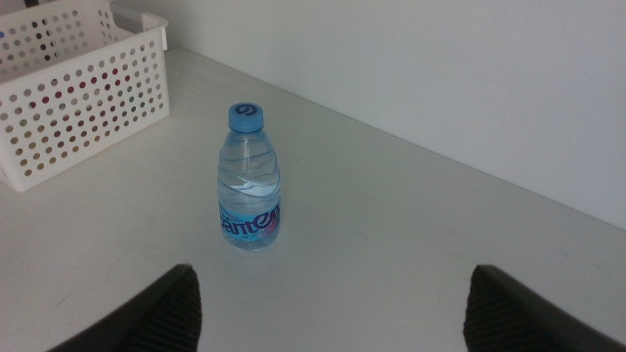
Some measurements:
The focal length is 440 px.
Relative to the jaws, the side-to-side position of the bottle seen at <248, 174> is 2.7 in to the left.
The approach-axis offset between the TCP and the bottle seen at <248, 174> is 11.2 in.
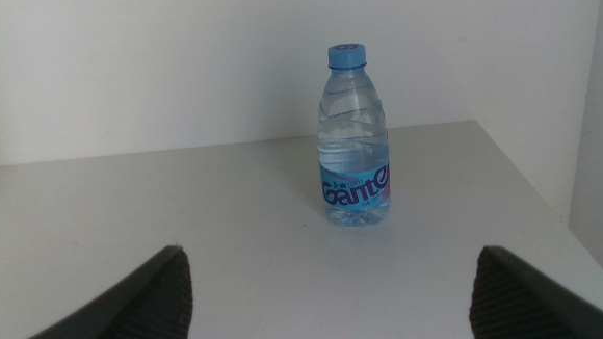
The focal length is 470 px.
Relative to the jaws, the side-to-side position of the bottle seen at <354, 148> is 1.2 in to the right.
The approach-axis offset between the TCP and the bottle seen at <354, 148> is 11.1 in.
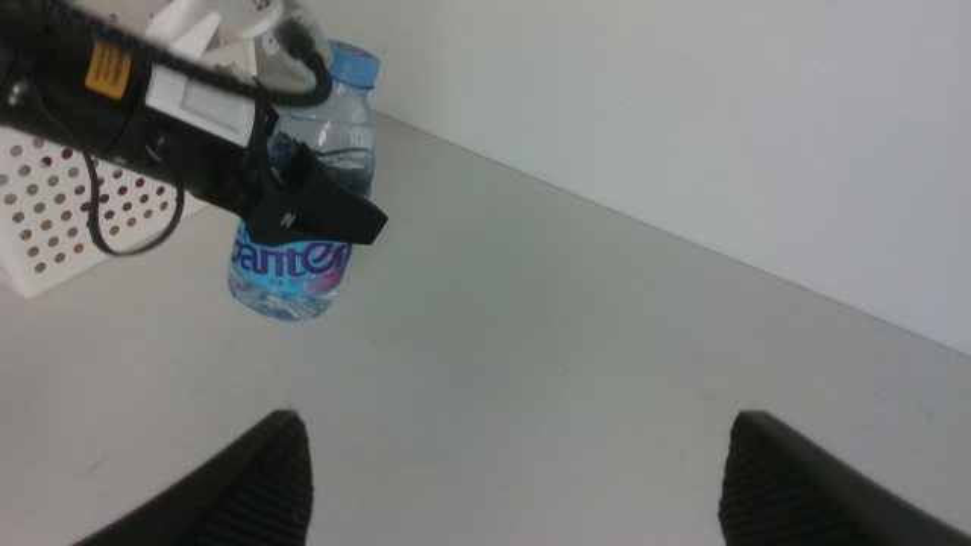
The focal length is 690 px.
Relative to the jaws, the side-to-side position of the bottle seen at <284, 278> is 4.8 in to the left.
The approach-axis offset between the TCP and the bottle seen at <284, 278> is 10.3 in.
